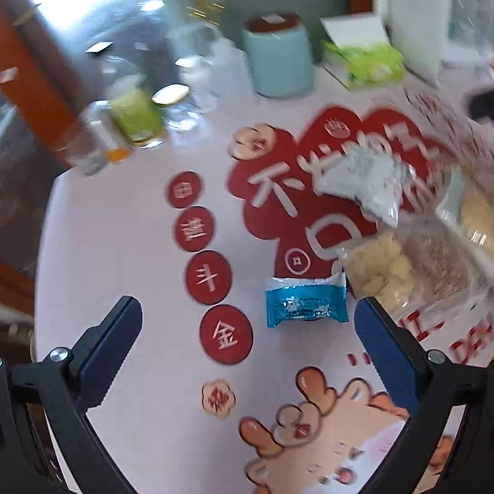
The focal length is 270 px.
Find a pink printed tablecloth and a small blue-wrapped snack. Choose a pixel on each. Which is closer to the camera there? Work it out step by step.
Pink printed tablecloth: pixel (143, 243), depth ≈ 32.3 cm
Small blue-wrapped snack: pixel (305, 303), depth ≈ 22.9 cm
Depths: 22.9 < 32.3
Closer to the camera: small blue-wrapped snack
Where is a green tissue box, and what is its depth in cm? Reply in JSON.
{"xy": [368, 58], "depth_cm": 34.4}
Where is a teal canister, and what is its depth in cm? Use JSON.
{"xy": [281, 58], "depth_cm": 34.1}
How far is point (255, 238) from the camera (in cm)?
29.3
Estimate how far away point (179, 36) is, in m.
0.316
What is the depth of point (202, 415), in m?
0.210
